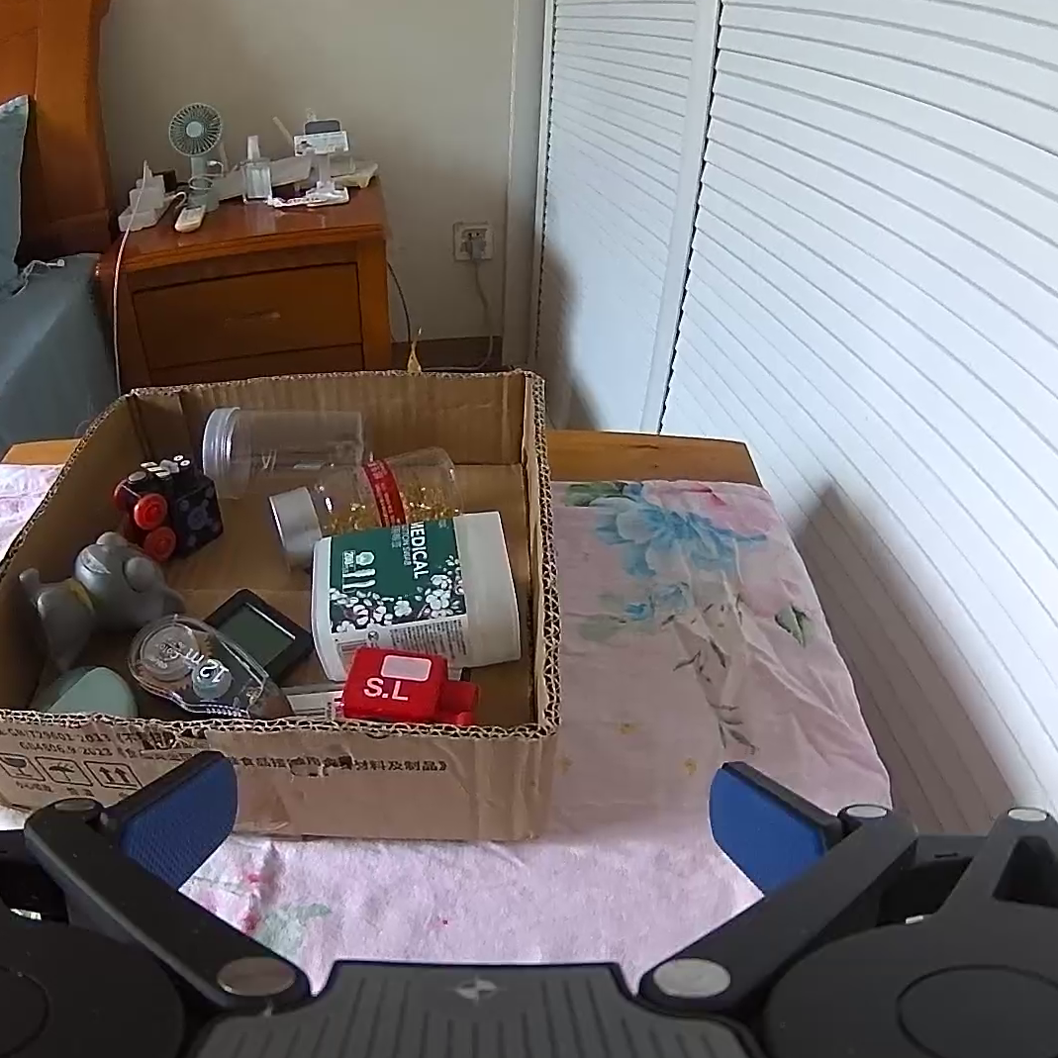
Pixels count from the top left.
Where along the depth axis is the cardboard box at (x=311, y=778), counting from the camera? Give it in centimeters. 24.2 cm
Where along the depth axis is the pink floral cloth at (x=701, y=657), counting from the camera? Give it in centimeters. 34.6 cm
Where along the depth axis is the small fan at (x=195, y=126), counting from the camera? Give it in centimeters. 102.7 cm
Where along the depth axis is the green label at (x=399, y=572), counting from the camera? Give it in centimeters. 30.0 cm
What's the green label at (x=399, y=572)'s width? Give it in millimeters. 54 mm
